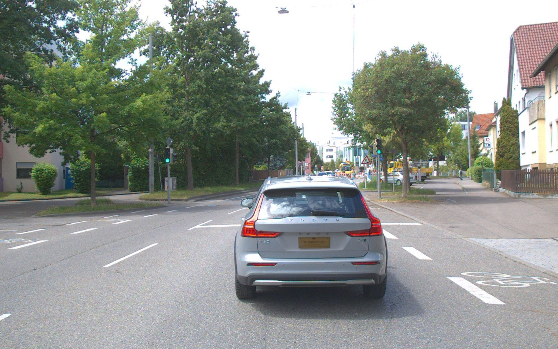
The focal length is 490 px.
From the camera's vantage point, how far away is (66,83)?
23.6 metres

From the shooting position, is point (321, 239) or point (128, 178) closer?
point (321, 239)

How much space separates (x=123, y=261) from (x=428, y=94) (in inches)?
664

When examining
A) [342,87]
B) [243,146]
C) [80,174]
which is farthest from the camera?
[243,146]

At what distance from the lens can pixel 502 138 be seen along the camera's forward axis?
3991cm

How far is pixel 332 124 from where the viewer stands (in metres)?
42.5

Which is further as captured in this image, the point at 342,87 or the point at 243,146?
the point at 243,146

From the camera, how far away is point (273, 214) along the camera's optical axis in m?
5.40

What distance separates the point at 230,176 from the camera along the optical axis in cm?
5712

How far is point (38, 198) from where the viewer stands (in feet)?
117

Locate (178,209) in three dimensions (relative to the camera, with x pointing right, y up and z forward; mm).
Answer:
(-5024, -1689, 24702)

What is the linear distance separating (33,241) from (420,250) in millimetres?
9882

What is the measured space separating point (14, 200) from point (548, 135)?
36.0 metres

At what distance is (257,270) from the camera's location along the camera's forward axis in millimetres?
5308

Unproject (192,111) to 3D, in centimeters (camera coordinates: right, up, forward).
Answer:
(-620, 431, 3535)

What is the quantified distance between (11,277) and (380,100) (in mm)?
18357

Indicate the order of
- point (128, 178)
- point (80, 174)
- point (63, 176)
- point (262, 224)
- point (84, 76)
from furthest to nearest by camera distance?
point (128, 178) > point (63, 176) > point (80, 174) > point (84, 76) > point (262, 224)

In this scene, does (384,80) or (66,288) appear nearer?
(66,288)

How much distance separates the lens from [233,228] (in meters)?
14.7

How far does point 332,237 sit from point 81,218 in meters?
17.9

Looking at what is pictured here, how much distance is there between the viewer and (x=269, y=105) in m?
48.8

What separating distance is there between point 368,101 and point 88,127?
13765 millimetres

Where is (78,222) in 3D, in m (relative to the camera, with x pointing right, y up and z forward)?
(-7.76, -1.76, 19.11)
